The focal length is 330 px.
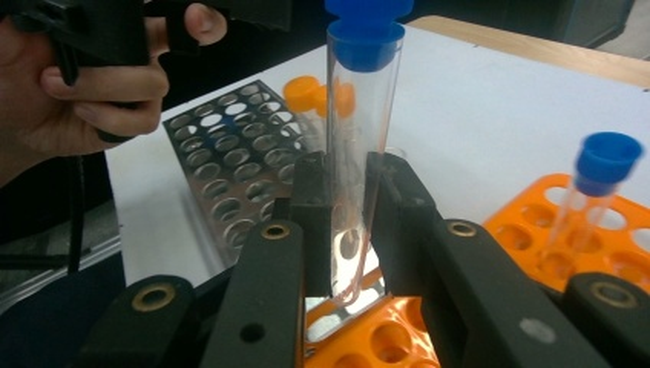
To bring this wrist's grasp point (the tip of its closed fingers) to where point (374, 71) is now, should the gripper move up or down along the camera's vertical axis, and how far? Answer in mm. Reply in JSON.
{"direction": "up", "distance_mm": 27}

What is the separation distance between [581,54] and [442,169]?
309 millimetres

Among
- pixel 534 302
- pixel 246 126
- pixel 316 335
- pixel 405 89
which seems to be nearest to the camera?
pixel 534 302

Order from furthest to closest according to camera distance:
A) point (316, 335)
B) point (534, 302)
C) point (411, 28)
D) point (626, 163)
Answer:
point (411, 28)
point (316, 335)
point (626, 163)
point (534, 302)

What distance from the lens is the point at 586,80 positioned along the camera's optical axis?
35.7 cm

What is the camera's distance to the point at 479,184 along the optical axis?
0.276 metres

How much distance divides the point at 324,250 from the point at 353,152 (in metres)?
0.024

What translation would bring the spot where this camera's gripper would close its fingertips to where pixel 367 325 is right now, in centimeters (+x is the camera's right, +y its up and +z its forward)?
(1.2, -6.2, 4.7)

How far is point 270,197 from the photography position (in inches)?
7.95

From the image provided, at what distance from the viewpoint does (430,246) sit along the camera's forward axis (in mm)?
74

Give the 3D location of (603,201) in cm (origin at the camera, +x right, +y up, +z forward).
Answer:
(10.2, -0.7, 12.1)

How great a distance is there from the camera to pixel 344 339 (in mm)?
157

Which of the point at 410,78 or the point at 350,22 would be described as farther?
the point at 410,78

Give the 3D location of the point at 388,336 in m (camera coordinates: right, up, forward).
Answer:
(0.030, -0.073, 0.158)

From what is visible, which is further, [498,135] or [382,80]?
[498,135]

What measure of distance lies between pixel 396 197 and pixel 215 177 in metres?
0.174

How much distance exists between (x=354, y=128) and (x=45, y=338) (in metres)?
0.362

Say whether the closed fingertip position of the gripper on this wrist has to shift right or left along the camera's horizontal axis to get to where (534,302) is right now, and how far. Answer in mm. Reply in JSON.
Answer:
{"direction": "right", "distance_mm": 24}

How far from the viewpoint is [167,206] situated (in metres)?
0.327

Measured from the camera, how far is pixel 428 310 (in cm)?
7.7

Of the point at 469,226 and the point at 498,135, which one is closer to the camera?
the point at 469,226

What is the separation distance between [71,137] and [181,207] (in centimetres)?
11.8

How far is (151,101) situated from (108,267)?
0.748 ft

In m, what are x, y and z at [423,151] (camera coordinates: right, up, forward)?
(0.095, 0.031, 0.318)

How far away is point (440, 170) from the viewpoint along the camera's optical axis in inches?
11.58

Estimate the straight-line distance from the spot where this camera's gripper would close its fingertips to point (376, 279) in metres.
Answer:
0.066

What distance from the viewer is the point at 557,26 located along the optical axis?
1.308 meters
